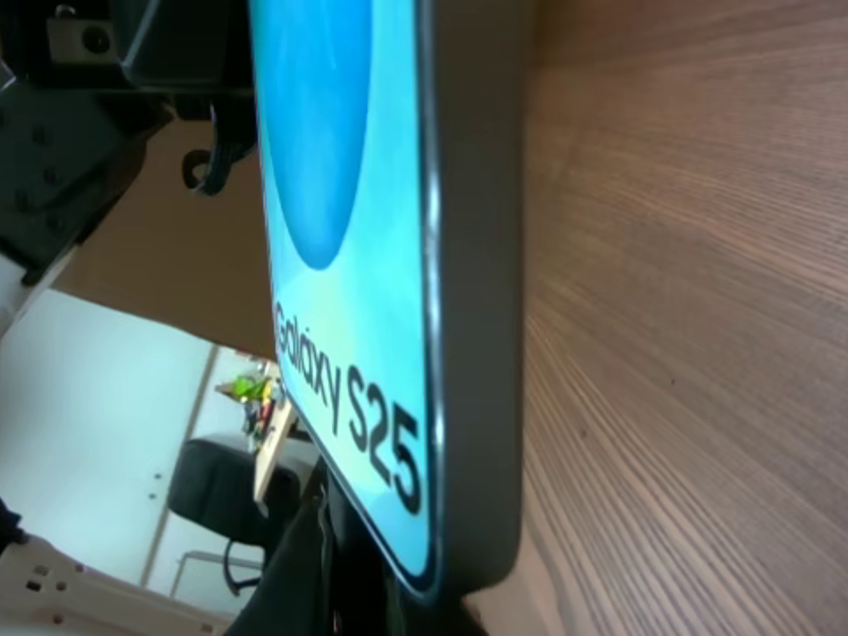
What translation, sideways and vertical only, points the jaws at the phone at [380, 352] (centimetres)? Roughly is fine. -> right by 0 centimetres; up by 5 centimetres
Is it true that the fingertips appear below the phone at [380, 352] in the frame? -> yes
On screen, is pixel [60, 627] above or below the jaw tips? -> below
